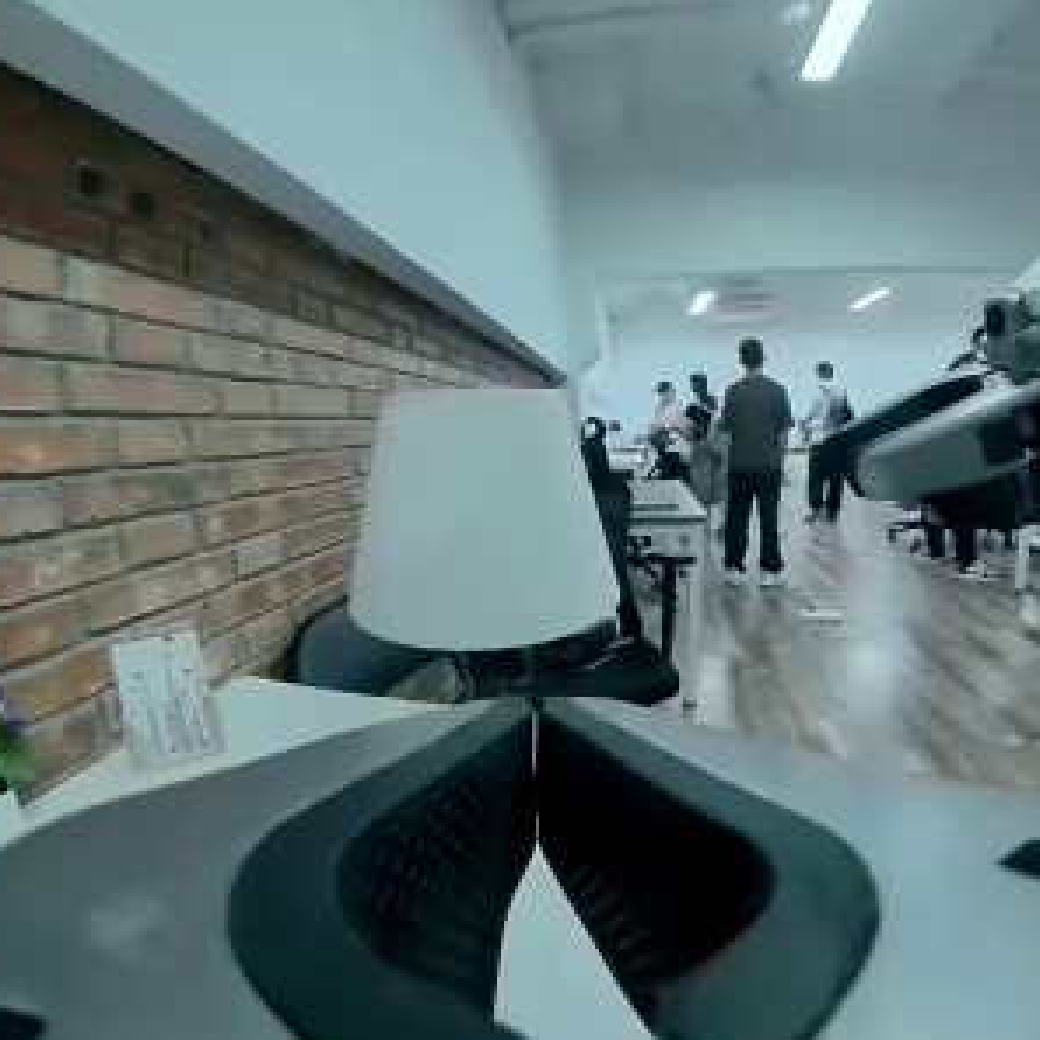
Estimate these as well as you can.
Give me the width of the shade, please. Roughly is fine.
17 cm
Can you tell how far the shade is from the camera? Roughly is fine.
34 cm
